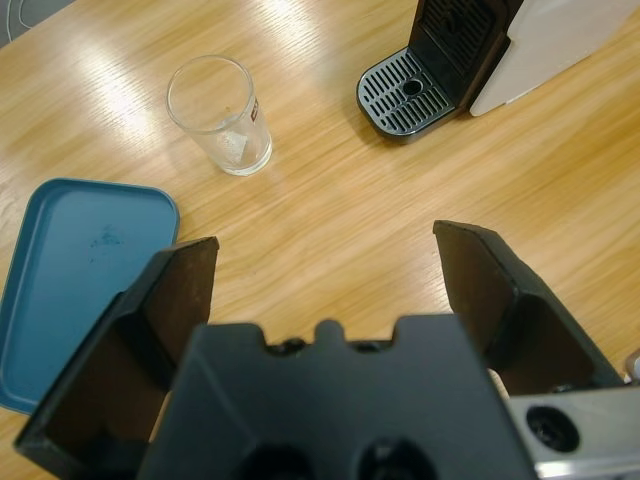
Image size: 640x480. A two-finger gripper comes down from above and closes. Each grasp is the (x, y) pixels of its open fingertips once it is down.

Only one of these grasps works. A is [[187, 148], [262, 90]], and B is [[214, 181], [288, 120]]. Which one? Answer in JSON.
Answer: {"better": "A", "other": "slips"}

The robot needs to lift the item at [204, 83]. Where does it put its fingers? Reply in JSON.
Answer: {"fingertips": [[176, 139], [259, 82]]}

